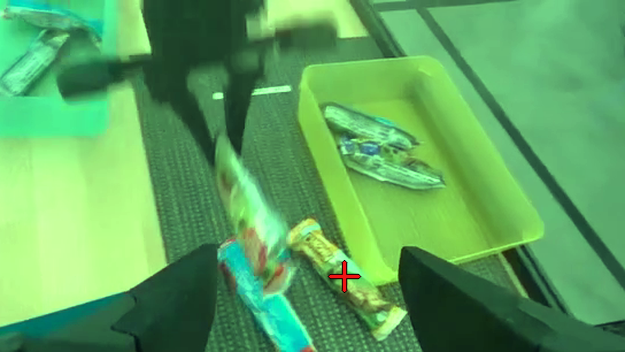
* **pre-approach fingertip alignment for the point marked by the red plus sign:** right: 5.9 centimetres, then down: 13.5 centimetres
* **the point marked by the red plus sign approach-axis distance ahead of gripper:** 21.5 centimetres
